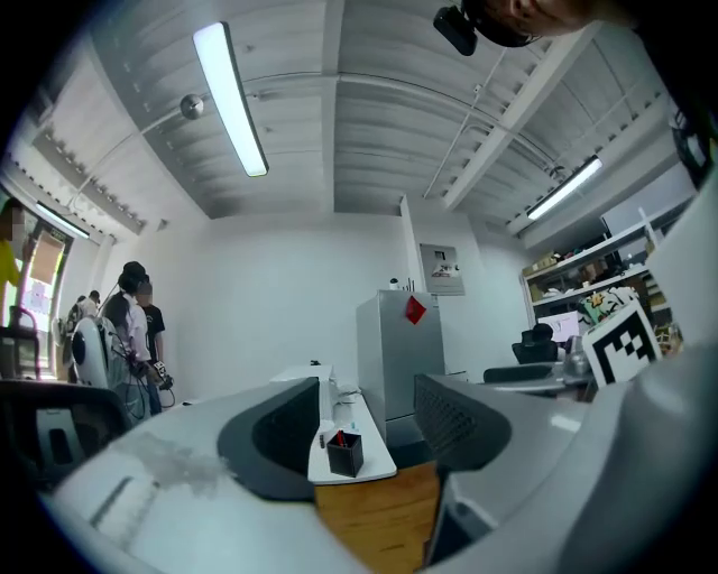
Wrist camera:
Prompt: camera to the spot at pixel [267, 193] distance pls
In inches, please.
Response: 67.1

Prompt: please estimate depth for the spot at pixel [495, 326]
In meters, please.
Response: 1.576

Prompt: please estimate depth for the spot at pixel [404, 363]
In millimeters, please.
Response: 998

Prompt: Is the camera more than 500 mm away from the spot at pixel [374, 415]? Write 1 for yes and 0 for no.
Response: 1

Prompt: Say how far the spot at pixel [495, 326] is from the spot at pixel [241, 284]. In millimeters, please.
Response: 2754

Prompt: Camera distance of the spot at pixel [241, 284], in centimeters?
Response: 153.3

